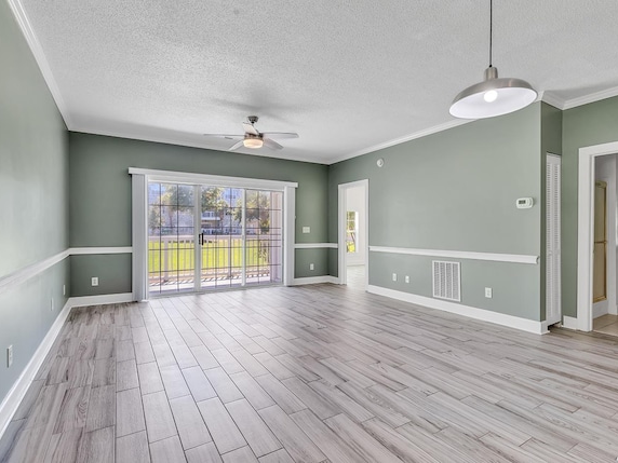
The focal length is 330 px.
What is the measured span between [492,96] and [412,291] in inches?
153

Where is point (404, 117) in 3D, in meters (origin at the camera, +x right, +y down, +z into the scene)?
(1.30, -1.56, 4.51)

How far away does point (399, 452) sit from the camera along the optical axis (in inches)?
69.7

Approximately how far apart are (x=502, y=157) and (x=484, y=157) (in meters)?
0.24

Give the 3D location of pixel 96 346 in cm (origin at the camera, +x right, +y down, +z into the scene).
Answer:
(-216, 117, 330)

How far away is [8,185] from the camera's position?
216 cm

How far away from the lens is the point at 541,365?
291 centimetres

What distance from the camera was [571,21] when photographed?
241 cm

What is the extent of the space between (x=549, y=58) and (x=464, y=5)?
1300 millimetres

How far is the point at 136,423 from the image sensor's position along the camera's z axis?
201 cm

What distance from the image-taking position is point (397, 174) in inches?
225

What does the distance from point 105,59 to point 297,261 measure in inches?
198

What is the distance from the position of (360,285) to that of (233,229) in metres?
2.91

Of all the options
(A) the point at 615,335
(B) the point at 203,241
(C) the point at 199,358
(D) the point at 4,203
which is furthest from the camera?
(B) the point at 203,241

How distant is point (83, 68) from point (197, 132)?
2085 mm

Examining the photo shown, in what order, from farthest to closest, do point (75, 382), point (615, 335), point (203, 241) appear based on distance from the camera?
point (203, 241) → point (615, 335) → point (75, 382)

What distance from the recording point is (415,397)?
2.34 meters

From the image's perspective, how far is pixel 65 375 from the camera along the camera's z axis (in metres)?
2.67

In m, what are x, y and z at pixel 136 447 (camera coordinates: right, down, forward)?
(-0.94, 1.18, 1.79)

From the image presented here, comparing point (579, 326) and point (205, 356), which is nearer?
point (205, 356)

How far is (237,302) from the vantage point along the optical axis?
530 centimetres

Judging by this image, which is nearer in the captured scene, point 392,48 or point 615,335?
point 392,48

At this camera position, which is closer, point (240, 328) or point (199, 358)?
point (199, 358)
